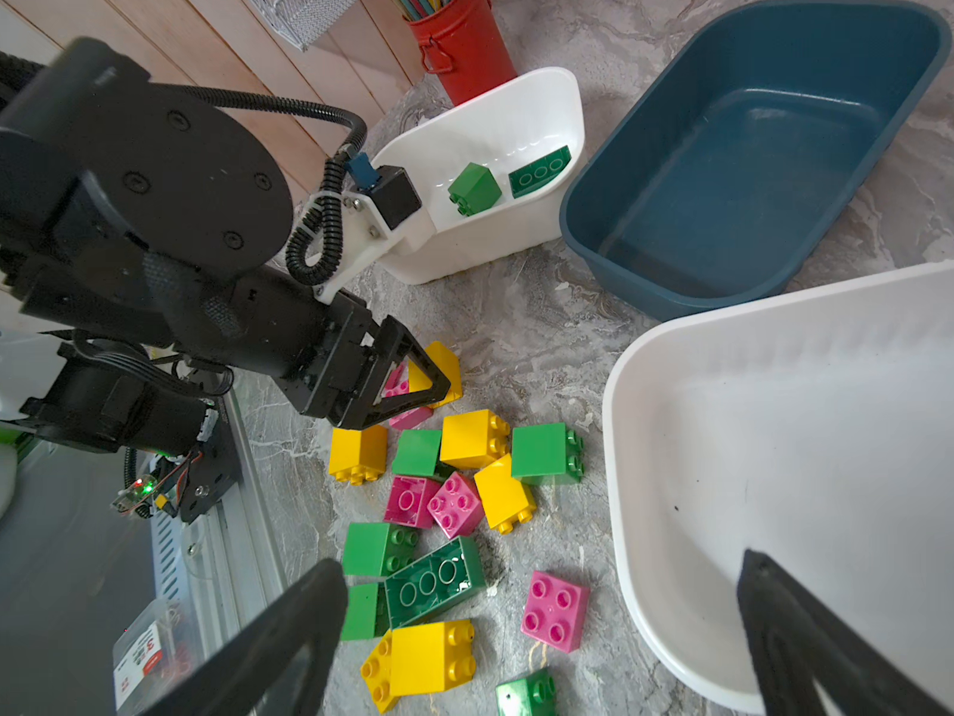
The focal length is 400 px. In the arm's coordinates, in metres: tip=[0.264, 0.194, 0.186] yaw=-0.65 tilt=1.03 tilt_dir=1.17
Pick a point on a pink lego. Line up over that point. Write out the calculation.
Pink lego: at (553, 613)
Spot straight below the gripper: (622, 584)
Error right in the image ≈ -0.051 m
Error up in the image ≈ -0.012 m
Image right, in the arm's axes = (cos(yaw), sin(yaw)) = (cos(-0.65), sin(-0.65)) = (0.796, -0.605)
Image up, in the arm's axes = (-sin(yaw), cos(yaw)) = (0.605, 0.796)
Move = error right * image right + error up * image up = -0.051 * (0.796, -0.605) + (-0.012) * (0.605, 0.796) = (-0.048, 0.021) m
Goal = tip + move = (0.264, 0.194) + (-0.048, 0.021) = (0.216, 0.215) m
Length of the move = sqrt((-0.048)^2 + 0.021^2) = 0.052 m
Lined up already (within 0.02 m)? 0.052 >= 0.02, so no
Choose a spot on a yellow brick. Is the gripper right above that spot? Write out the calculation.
Yellow brick: at (434, 664)
Spot straight below the gripper: (622, 584)
Error right in the image ≈ -0.121 m
Error up in the image ≈ -0.036 m
Image right, in the arm's axes = (cos(yaw), sin(yaw)) = (cos(-0.65), sin(-0.65)) = (0.796, -0.605)
Image up, in the arm's axes = (-sin(yaw), cos(yaw)) = (0.605, 0.796)
Move = error right * image right + error up * image up = -0.121 * (0.796, -0.605) + (-0.036) * (0.605, 0.796) = (-0.118, 0.045) m
Goal = tip + move = (0.264, 0.194) + (-0.118, 0.045) = (0.146, 0.239) m
Length of the move = sqrt((-0.118)^2 + 0.045^2) = 0.126 m
Lined up (within 0.02 m)? 0.126 >= 0.02, so no
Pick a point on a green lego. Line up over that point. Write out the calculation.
Green lego: at (545, 446)
Spot straight below the gripper: (622, 584)
Error right in the image ≈ -0.049 m
Error up in the image ≈ 0.076 m
Image right, in the arm's axes = (cos(yaw), sin(yaw)) = (cos(-0.65), sin(-0.65)) = (0.796, -0.605)
Image up, in the arm's axes = (-sin(yaw), cos(yaw)) = (0.605, 0.796)
Move = error right * image right + error up * image up = -0.049 * (0.796, -0.605) + 0.076 * (0.605, 0.796) = (0.007, 0.090) m
Goal = tip + move = (0.264, 0.194) + (0.007, 0.090) = (0.271, 0.284) m
Length of the move = sqrt(0.007^2 + 0.090^2) = 0.090 m
Lined up already (within 0.02 m)? 0.090 >= 0.02, so no
